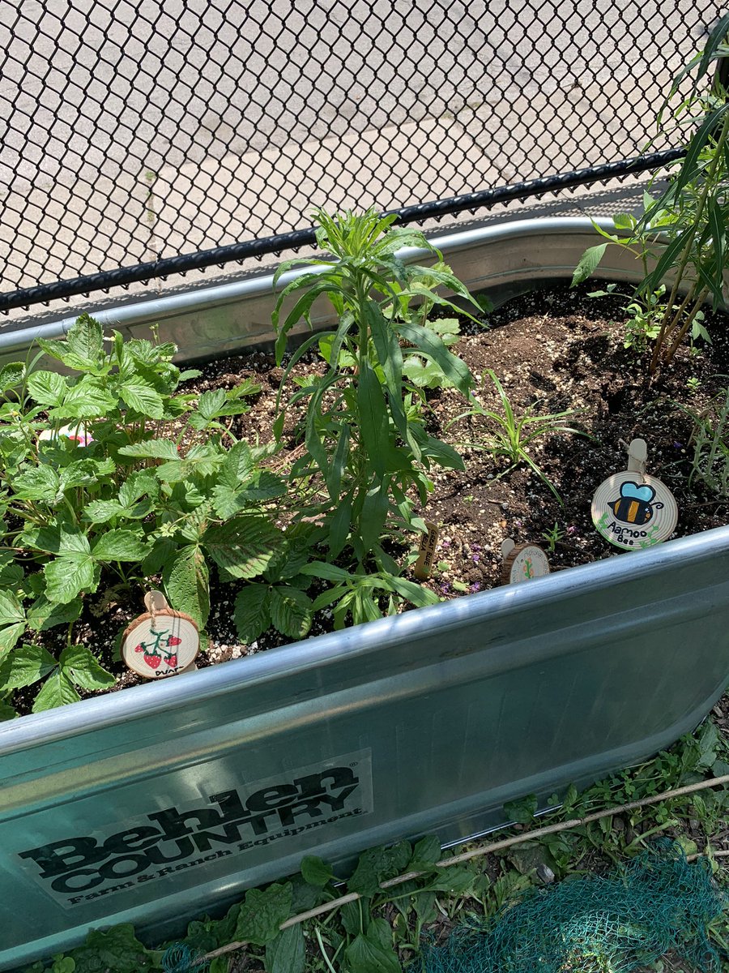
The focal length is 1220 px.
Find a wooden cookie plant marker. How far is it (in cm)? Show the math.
Pixel: (633, 505)
Endpoints: (633, 439), (635, 549)
Size in the image = √((635 − 633)² + (549 − 439)²) = 110 px
True size ≈ 12.9 cm
Depth = focal length × true size / size in the image = 1220 × 12.9 / 110 = 143.1 cm
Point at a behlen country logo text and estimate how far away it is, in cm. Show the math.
Pixel: (194, 836)
Endpoints: (37, 876), (366, 789)
Size in the image = √((366 − 37)² + (876 − 789)²) = 340 px
True size ≈ 35.8 cm
Depth = focal length × true size / size in the image = 1220 × 35.8 / 340 = 128.5 cm
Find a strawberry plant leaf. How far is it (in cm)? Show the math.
Pixel: (189, 584)
Endpoints: (183, 548), (198, 627)
Size in the image = √((198 − 183)² + (627 − 548)²) = 80 px
True size ≈ 8.6 cm
Depth = focal length × true size / size in the image = 1220 × 8.6 / 80 = 131.2 cm
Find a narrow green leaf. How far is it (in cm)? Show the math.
Pixel: (373, 417)
Endpoints: (365, 361), (378, 475)
Size in the image = √((378 − 365)² + (475 − 361)²) = 115 px
True size ≈ 11.1 cm
Depth = focal length × true size / size in the image = 1220 × 11.1 / 115 = 117.8 cm
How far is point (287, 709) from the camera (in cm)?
116.0
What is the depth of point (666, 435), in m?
1.584
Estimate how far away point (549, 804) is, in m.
1.481
